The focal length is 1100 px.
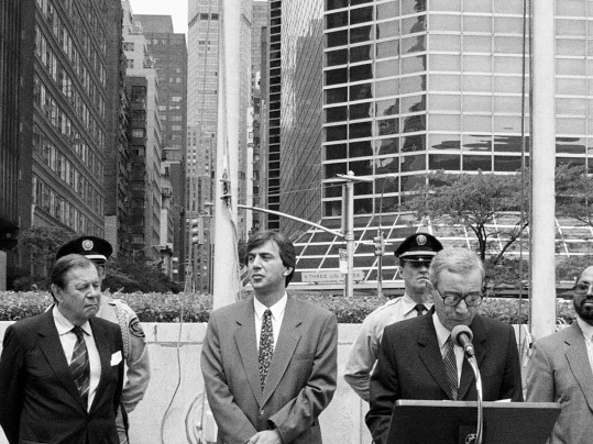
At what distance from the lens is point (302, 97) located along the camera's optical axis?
7794 centimetres

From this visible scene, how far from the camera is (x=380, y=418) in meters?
4.84

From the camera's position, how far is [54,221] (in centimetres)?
7790

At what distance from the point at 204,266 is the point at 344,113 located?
53.1m

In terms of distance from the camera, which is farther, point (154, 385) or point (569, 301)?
point (569, 301)

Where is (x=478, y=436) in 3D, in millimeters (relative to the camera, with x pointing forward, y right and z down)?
(4017, 679, 803)

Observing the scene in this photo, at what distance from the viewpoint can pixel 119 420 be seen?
21.4 ft

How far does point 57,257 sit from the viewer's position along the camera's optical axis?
5.98 metres

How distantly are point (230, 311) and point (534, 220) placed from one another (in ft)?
8.42

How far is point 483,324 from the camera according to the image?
477cm

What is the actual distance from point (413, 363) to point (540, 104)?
10.3 feet

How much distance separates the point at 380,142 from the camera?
5954 cm

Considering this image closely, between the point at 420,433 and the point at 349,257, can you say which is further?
the point at 349,257

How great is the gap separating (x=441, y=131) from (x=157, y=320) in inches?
1877

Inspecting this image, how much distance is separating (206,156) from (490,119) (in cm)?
4943

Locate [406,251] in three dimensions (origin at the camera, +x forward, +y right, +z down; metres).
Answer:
(6.68, 0.67, 0.18)

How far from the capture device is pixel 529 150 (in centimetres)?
758

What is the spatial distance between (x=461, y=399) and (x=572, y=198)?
37.7 meters

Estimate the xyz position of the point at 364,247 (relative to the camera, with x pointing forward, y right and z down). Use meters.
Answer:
(59.55, 3.72, 1.42)

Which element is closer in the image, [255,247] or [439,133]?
[255,247]

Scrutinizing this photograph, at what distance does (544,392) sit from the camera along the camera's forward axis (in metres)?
5.56

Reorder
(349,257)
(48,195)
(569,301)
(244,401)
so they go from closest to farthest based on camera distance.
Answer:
1. (244,401)
2. (569,301)
3. (349,257)
4. (48,195)

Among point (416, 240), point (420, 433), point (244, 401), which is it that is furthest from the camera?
point (416, 240)
